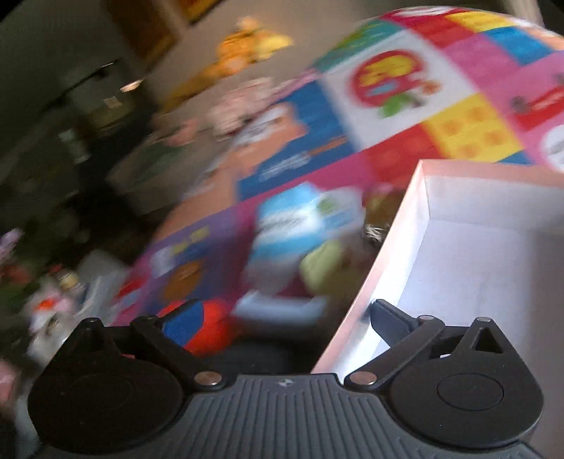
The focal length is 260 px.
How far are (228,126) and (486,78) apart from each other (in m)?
1.089

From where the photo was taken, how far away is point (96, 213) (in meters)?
2.146

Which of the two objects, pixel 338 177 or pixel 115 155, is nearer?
pixel 338 177

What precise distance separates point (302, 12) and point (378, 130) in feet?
3.880

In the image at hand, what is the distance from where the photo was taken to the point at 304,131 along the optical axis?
37.5 centimetres

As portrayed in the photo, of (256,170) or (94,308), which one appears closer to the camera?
(256,170)

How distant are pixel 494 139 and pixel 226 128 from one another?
3.679 ft

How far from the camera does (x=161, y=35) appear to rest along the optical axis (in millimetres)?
1440

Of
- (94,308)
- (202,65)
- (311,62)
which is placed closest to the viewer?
(94,308)

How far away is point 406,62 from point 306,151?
0.218 meters

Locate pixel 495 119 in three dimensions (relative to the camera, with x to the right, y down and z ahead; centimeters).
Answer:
(25.3, -14.4, 21.9)

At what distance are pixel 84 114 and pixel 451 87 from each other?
2936 millimetres

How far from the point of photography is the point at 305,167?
0.351 m

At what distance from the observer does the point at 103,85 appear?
1838 millimetres

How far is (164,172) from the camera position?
1315mm

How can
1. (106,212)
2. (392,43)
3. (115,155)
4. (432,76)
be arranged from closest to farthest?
(432,76) < (392,43) < (115,155) < (106,212)

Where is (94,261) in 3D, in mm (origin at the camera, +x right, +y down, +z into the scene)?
(-931, 110, 1027)

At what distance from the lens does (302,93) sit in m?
0.411

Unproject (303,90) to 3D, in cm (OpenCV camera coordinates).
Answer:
(3.0, -26.1, 41.4)

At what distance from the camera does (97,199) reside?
2.010 metres

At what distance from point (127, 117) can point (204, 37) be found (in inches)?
46.72

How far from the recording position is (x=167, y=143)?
60.76 inches

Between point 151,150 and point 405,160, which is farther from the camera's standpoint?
point 151,150
